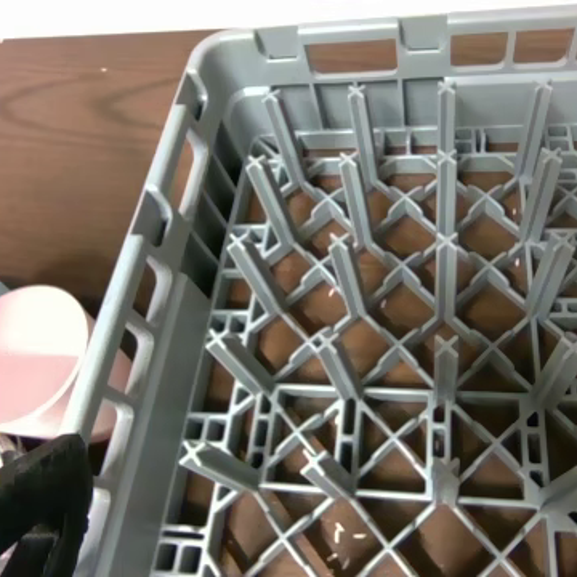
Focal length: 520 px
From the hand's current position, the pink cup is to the left.
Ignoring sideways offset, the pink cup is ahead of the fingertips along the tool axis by 15.1 centimeters.
